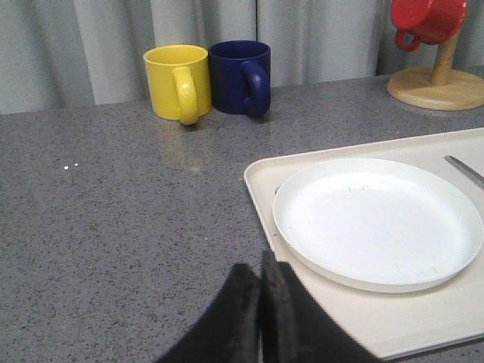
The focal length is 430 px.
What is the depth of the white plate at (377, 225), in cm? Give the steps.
True size ≈ 18.1 cm
Edges: (272, 209), (481, 241)
Size in pixels = √((481 − 272)² + (241 − 209)²) = 211 px
Depth = focal length × true size / size in pixels = 430 × 18.1 / 211 = 36.9 cm
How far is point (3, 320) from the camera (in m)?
0.332
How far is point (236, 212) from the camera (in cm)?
43.4
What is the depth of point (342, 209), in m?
0.428
